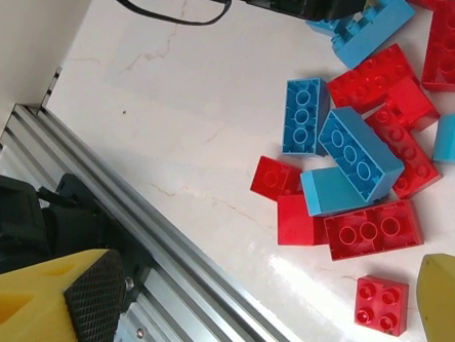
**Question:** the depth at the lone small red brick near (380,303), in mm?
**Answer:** 274 millimetres

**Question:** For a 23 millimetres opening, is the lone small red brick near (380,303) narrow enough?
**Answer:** no

